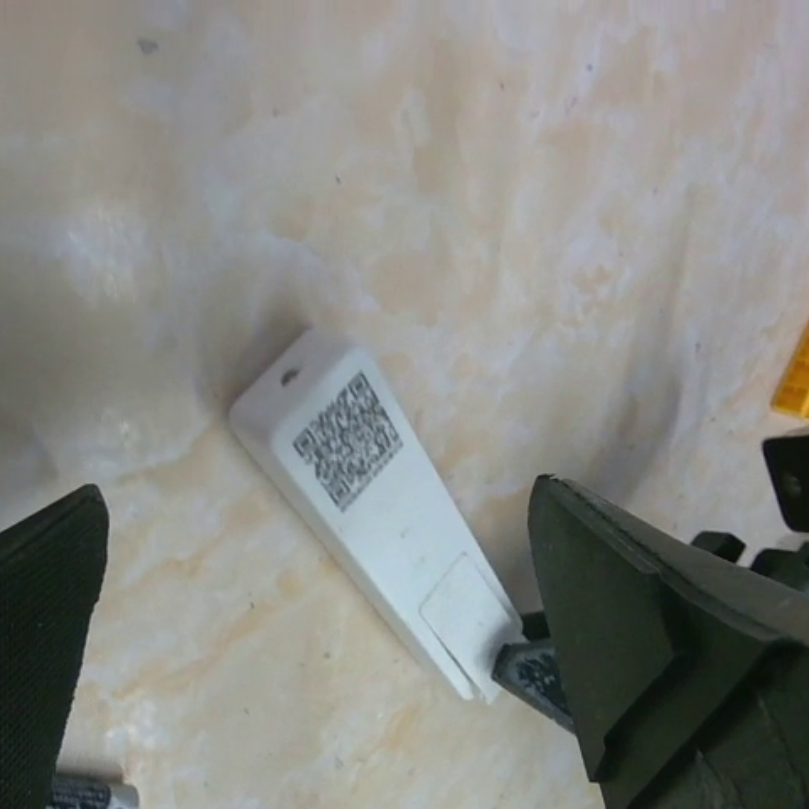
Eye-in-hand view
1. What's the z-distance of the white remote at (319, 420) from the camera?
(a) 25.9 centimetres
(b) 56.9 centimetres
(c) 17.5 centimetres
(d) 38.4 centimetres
(c) 17.5 centimetres
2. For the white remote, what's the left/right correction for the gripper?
left by 0.2 centimetres
